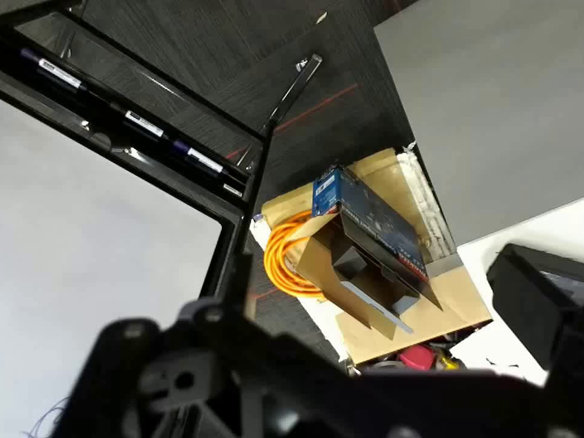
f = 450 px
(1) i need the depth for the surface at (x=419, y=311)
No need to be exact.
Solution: 51 inches
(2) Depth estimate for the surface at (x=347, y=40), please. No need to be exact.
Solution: 49 inches
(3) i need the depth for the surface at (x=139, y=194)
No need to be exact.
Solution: 31 inches
